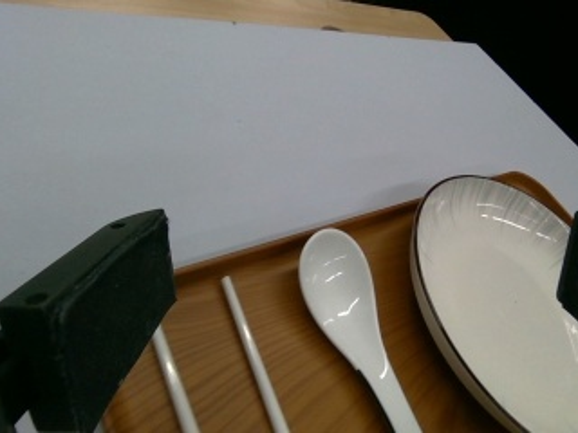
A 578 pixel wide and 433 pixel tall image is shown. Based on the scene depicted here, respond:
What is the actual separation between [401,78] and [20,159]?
13.00 inches

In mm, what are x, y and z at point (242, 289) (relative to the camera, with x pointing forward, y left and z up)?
(190, 21, -35)

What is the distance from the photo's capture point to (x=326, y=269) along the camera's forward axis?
19.3cm

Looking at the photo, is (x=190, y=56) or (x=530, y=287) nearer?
(x=530, y=287)

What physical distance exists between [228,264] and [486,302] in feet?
0.555

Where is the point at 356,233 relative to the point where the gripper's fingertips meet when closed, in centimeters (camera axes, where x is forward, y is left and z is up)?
(12.5, -2.1, -0.8)

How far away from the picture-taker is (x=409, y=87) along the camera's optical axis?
15.23 inches

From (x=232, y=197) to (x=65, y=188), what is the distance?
3.12 inches

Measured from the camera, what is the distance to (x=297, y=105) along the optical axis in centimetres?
29.9

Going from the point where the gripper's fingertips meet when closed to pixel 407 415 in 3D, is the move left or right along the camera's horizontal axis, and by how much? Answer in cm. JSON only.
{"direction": "right", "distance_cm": 3.2}

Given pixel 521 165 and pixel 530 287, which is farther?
pixel 521 165

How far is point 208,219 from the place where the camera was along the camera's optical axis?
212 millimetres

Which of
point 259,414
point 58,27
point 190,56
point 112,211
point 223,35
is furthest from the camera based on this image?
point 223,35

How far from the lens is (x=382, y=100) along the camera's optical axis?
1.157ft

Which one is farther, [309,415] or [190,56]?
[190,56]

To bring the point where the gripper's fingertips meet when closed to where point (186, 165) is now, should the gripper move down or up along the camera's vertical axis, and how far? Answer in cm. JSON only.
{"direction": "up", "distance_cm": 3.1}

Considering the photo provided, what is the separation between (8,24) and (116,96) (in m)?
0.074

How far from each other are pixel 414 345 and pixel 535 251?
0.138m

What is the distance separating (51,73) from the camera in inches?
9.10

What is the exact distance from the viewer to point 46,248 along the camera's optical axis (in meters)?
0.174

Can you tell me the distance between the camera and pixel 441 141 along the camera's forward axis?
0.347 m

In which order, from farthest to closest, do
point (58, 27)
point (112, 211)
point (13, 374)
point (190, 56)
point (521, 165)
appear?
point (521, 165) → point (190, 56) → point (58, 27) → point (112, 211) → point (13, 374)

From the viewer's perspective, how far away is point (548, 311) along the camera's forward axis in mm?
253

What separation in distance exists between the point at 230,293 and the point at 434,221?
0.455ft

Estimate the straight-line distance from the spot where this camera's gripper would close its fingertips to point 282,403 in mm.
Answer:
97

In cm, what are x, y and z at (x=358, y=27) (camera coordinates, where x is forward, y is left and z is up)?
(47.1, -8.5, 23.0)

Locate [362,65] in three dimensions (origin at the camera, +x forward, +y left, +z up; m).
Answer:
(0.375, -0.071, 0.147)
